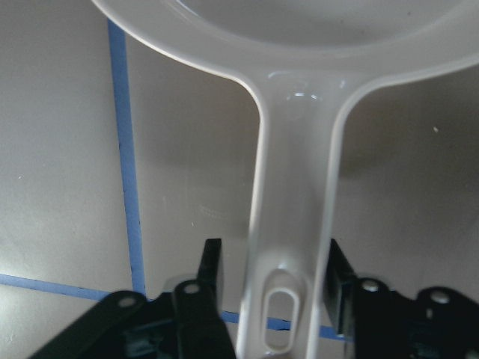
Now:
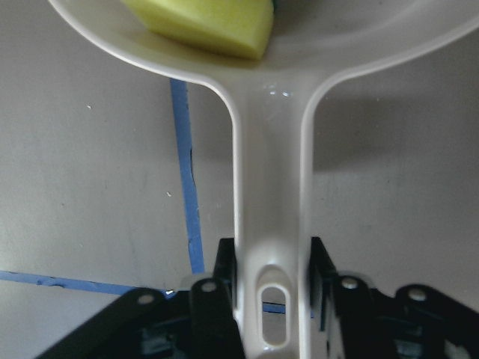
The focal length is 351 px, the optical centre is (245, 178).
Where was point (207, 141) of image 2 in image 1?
out of view
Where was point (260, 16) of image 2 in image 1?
out of view
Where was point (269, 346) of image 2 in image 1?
moved
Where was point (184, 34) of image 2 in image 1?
out of view
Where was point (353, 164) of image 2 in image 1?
out of view
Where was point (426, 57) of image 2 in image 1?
out of view
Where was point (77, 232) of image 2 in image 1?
hidden
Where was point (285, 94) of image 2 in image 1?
moved
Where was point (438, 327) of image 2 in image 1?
on the gripper
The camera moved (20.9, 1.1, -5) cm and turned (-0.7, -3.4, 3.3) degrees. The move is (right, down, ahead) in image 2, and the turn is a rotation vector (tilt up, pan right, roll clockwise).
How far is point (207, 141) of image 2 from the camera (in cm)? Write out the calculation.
Match in image 1: out of view, so can't triangulate
Depth by eye ≈ 22.0 cm
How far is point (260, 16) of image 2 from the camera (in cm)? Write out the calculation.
Match in image 1: out of view, so can't triangulate
Depth by eye ≈ 15.1 cm
